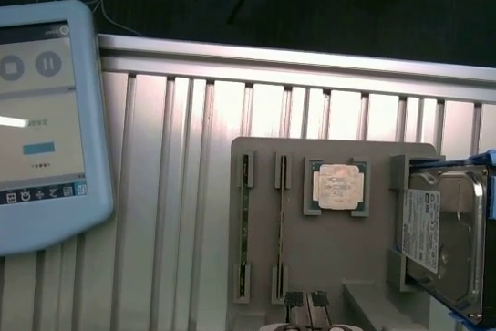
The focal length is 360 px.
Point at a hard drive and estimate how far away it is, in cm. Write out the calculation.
Location: (459, 236)
Endpoints: (452, 310), (467, 162)
Apparent span = √((467 − 452)² + (310 − 162)²) = 149 px
Actual span ≈ 10.3 cm
Depth = focal length × actual span ÷ apparent span = 360 × 10.3 ÷ 149 = 24.9 cm
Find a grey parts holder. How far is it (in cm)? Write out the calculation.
Location: (333, 252)
Endpoints: (230, 235), (395, 239)
Apparent span = √((395 − 230)² + (239 − 235)²) = 165 px
Actual span ≈ 16.6 cm
Depth = focal length × actual span ÷ apparent span = 360 × 16.6 ÷ 165 = 36.2 cm
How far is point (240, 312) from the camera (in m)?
0.359
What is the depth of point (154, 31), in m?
1.162
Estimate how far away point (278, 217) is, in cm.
35.9
